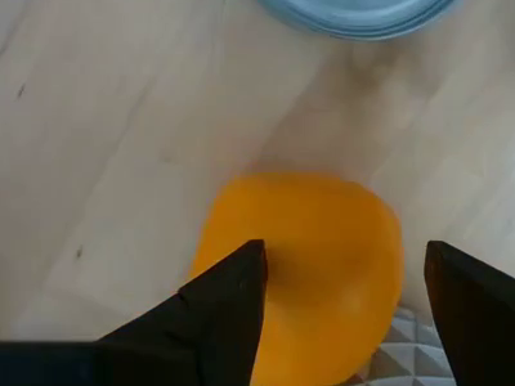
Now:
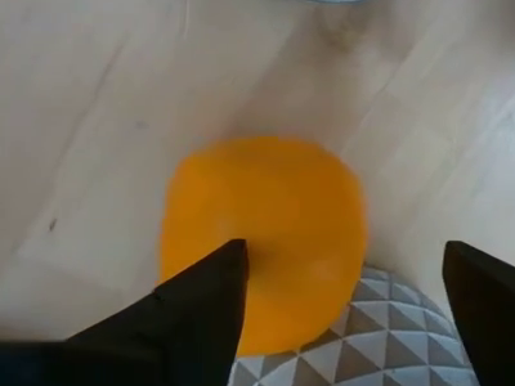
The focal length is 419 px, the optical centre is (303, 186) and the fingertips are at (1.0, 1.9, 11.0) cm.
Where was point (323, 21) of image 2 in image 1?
[352, 59]
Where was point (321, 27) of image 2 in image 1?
[350, 65]
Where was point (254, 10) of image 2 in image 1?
[283, 49]
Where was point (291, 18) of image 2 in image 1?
[320, 56]
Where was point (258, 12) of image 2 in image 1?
[287, 50]
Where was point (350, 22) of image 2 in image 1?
[379, 60]
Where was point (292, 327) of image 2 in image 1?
[316, 361]
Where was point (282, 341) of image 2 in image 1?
[304, 377]
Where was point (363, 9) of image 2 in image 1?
[391, 48]
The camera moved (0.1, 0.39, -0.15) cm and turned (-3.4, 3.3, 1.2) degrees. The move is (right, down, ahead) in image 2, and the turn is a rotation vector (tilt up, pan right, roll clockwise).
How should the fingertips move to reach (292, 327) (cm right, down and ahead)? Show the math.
Same point in image 1: (316, 361)
Lens distortion: small
Without the rotation = (316, 361) rotated by (3.4, -3.3, -1.2) degrees = (295, 332)
Shift in y = 332 - 327 = 5 px, too small to triangulate
Estimated depth ~ 11.7 cm
Right of the camera = (x - centre x) * depth / focal length = (292 - 303) * 11.7 / 419 = -0.3 cm
Down from the camera = (y - centre y) * depth / focal length = (327 - 186) * 11.7 / 419 = 3.9 cm
Offset = (right, down, depth) - fingertips = (-0.3, 3.9, 11.7) - (1.0, 1.9, 11.0) = (-1.3, 2.0, 0.7) cm
Would the fingertips close on that exact spot? no
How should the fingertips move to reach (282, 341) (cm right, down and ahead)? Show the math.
Same point in image 1: (304, 377)
Lens distortion: small
Without the rotation = (304, 377) rotated by (3.4, -3.3, -1.2) degrees = (284, 348)
Shift in y = 348 - 341 = 7 px, too small to triangulate
Estimated depth ~ 11.8 cm
Right of the camera = (x - centre x) * depth / focal length = (282 - 303) * 11.8 / 419 = -0.6 cm
Down from the camera = (y - centre y) * depth / focal length = (341 - 186) * 11.8 / 419 = 4.4 cm
Offset = (right, down, depth) - fingertips = (-0.6, 4.4, 11.8) - (1.0, 1.9, 11.0) = (-1.6, 2.5, 0.8) cm
Would the fingertips close on that exact spot? no
